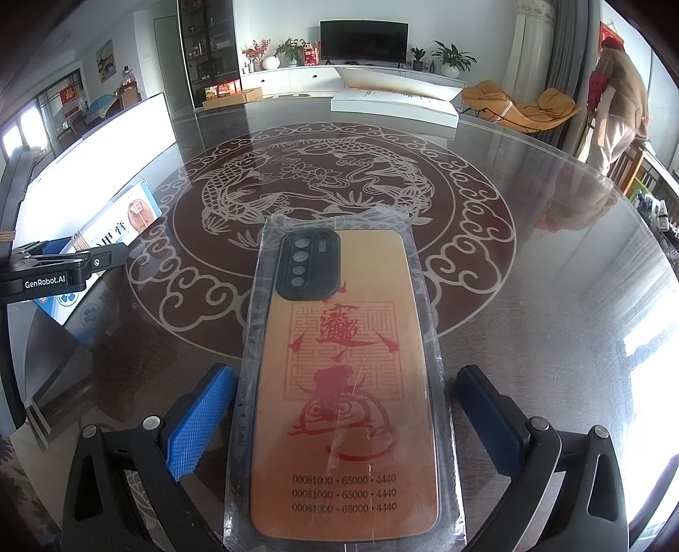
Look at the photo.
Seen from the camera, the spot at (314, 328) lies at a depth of 11.9 cm.
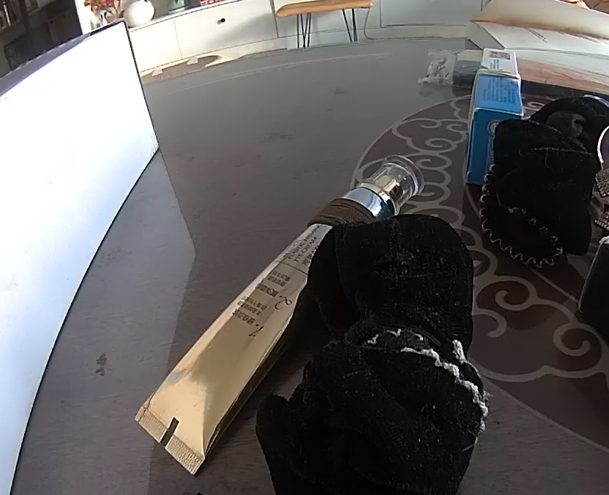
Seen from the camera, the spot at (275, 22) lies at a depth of 252.6 cm.
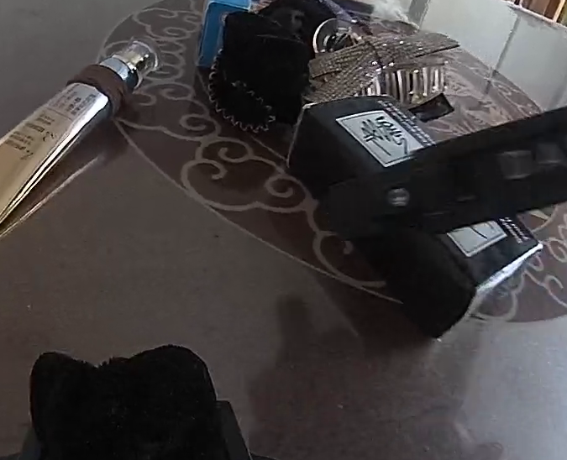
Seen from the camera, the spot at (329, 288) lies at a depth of 19.2 cm.
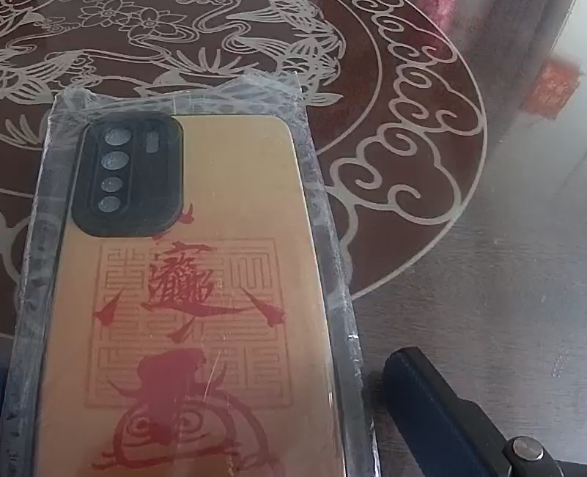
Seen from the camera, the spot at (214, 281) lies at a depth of 11.9 cm.
